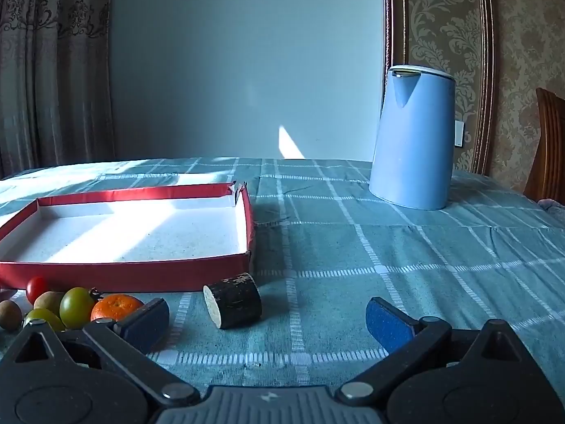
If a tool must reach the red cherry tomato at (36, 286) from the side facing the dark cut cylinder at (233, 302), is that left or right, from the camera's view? right
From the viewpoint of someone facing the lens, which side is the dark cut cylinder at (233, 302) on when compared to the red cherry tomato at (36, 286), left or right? left
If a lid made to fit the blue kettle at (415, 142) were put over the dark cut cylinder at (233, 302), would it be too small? no
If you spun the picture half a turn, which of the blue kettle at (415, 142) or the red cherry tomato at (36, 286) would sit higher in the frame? the red cherry tomato
